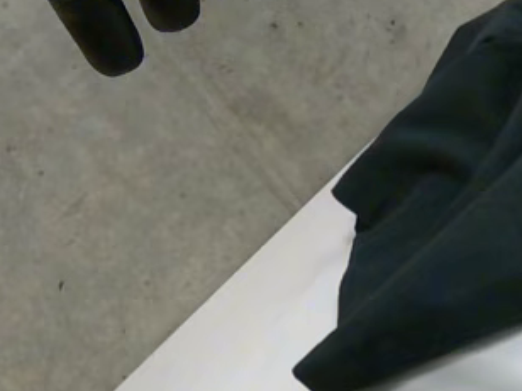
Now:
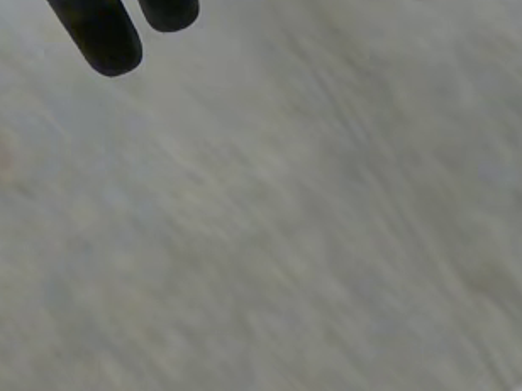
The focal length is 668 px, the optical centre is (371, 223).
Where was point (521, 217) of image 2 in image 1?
[277, 46]
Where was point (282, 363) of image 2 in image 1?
[60, 200]
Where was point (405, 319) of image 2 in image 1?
[178, 148]
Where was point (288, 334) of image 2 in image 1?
[62, 172]
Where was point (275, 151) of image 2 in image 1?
out of view
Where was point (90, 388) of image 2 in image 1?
out of view
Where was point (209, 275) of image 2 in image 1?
out of view
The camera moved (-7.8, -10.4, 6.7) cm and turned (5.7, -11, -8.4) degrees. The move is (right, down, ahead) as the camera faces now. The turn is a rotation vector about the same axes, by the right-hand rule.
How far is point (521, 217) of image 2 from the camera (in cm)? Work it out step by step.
Match in image 1: (277, 46)
Lens distortion: small
Corrected for the turn = (277, 46) rotated by (-5.7, 11, 8.4) degrees = (427, 114)
Parallax in y = 114 − 217 = -103 px
Pixels from centre = 114 − 223 = -109 px
Depth = (focal length × move down − pixels from centre × move ahead) ÷ parallax = (668 × (-10.4) − (-109) × 6.7) ÷ (-103) = (-6947.2 − (-730.3)) ÷ (-103) = -6216.9 ÷ (-103) = 60.4 cm
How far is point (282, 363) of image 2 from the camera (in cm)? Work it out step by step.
Match in image 1: (60, 200)
Lens distortion: small
Corrected for the turn = (60, 200) rotated by (-5.7, 11, 8.4) degrees = (206, 233)
Parallax in y = 233 − 363 = -130 px
Pixels from centre = 233 − 223 = 10 px
Depth = (focal length × move down − pixels from centre × move ahead) ÷ parallax = (668 × (-10.4) − 10 × 6.7) ÷ (-130) = (-6947.2 − 67) ÷ (-130) = -7014.2 ÷ (-130) = 54.0 cm
